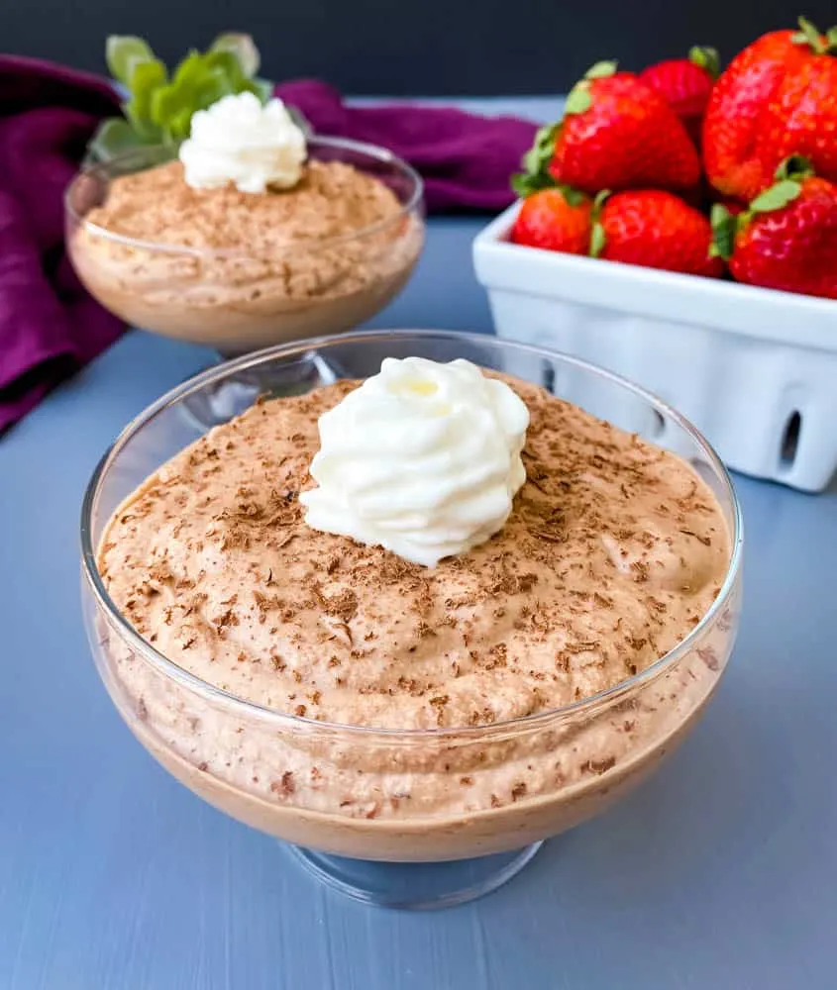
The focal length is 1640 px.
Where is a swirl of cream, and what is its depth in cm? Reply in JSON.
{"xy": [420, 460], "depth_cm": 30.0}
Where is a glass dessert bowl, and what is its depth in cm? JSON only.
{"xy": [388, 772], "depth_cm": 27.3}
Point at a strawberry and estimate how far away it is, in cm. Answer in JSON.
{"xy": [613, 138], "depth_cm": 42.8}
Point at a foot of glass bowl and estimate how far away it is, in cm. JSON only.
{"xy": [414, 878], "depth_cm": 32.2}
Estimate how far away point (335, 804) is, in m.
0.274
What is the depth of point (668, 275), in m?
0.414
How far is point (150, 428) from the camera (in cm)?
34.5
